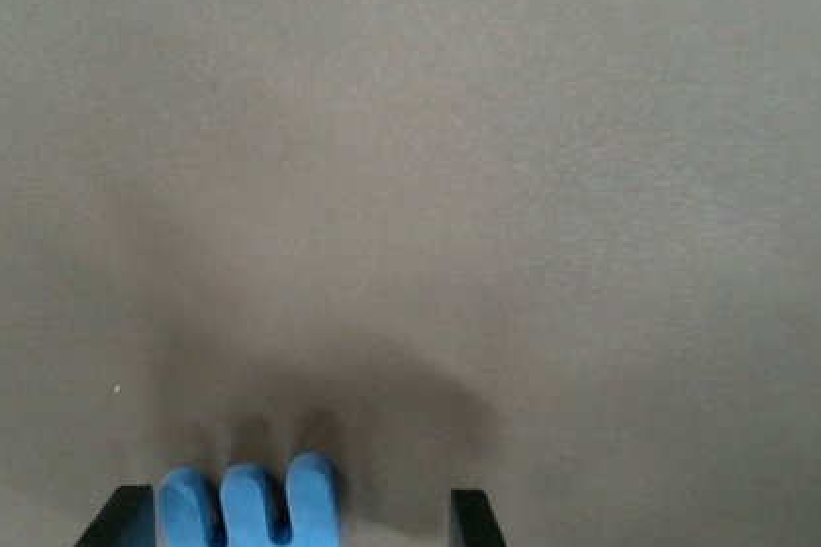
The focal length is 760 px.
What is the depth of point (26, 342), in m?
0.157
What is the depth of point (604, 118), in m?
0.146
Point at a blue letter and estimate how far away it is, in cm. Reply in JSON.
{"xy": [247, 516], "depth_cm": 15.7}
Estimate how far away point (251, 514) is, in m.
0.157
